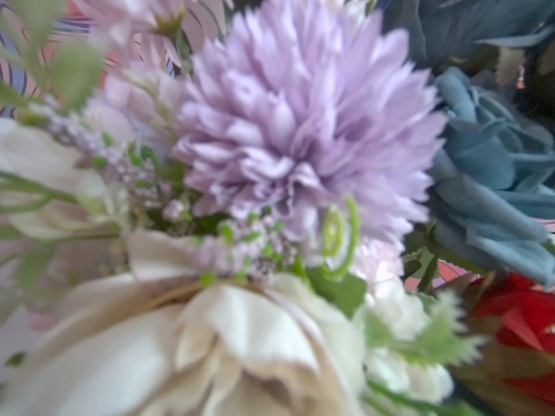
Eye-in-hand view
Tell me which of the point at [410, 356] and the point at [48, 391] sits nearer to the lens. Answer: Between the point at [410, 356] and the point at [48, 391], the lens is nearest to the point at [48, 391].
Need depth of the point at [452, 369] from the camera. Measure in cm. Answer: The depth of the point at [452, 369] is 12.5 cm.
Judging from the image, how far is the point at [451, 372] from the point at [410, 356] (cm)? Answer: The real-world distance between the point at [451, 372] and the point at [410, 356] is approximately 8.0 cm.
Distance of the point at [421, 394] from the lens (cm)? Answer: Looking through the camera, the point at [421, 394] is about 7.2 cm away.
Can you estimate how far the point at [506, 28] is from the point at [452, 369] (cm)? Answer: distance from the point at [452, 369] to the point at [506, 28] is roughly 14.5 cm
